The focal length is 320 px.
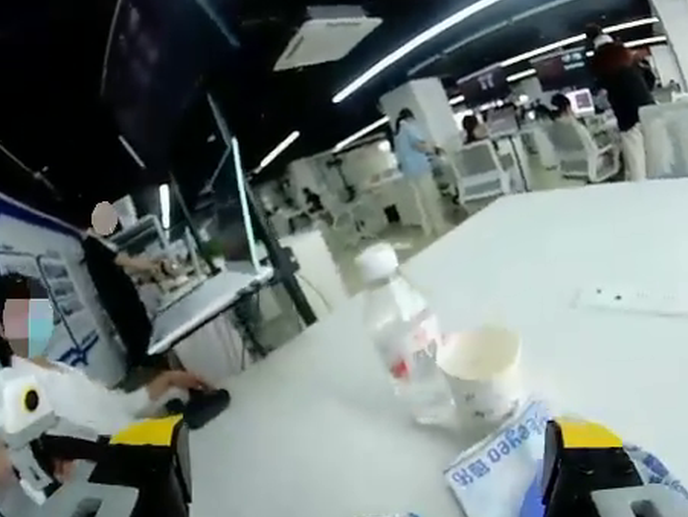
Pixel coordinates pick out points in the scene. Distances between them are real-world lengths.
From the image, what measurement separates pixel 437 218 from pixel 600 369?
11.779 ft

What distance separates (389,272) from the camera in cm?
25.2

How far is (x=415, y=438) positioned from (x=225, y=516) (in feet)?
0.724

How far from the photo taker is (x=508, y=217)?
77.6 centimetres

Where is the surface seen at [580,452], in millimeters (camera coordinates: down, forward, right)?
(55, 61, 68)

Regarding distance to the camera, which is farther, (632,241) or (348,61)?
(348,61)

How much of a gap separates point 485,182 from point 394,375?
2.860 metres

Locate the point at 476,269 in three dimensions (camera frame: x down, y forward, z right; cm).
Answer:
(1.8, 56.7, 24.7)

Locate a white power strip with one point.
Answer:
[678,301]

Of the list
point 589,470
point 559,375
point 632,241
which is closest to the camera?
point 589,470

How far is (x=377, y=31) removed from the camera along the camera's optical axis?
3259 millimetres

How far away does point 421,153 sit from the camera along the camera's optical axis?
11.390ft

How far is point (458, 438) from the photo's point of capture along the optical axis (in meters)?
0.245

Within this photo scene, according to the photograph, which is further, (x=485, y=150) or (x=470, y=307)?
(x=485, y=150)

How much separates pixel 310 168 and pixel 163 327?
486.9 cm

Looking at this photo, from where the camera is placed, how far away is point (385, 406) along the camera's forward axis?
332 millimetres

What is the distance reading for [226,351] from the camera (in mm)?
1668

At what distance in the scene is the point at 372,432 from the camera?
0.300 meters
